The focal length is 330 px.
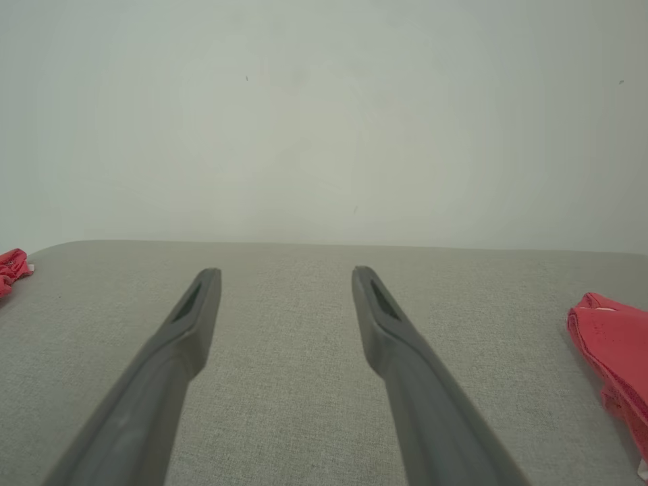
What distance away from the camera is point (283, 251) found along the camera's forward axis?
0.474 m

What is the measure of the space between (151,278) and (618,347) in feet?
1.555

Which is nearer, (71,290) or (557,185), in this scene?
(71,290)

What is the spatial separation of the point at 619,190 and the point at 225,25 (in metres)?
0.663

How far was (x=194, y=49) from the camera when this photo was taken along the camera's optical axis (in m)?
0.545

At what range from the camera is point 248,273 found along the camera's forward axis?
1.357 ft

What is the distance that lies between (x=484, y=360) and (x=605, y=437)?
0.084 meters

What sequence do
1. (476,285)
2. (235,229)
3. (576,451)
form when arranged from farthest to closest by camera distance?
(235,229)
(476,285)
(576,451)

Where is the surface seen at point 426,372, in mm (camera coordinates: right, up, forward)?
(22, -28, 72)

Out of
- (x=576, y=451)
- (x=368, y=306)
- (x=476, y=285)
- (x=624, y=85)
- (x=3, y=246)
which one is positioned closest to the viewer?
(x=368, y=306)

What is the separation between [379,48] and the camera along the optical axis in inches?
19.62

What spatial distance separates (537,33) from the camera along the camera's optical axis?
45.8 centimetres

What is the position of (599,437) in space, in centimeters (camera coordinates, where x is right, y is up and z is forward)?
(17.8, -12.6, 22.0)

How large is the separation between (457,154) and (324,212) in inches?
9.60

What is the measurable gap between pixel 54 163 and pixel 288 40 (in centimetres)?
60.1

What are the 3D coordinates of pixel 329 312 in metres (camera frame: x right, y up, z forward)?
(0.005, -0.071, 0.336)

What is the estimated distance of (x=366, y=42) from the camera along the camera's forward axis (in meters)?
0.497

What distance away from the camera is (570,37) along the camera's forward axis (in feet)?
1.485

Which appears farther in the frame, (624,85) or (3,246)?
(3,246)

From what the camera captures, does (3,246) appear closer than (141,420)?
No

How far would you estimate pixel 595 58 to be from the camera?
17.98 inches

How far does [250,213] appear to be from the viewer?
2.162ft

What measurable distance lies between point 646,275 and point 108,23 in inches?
34.72
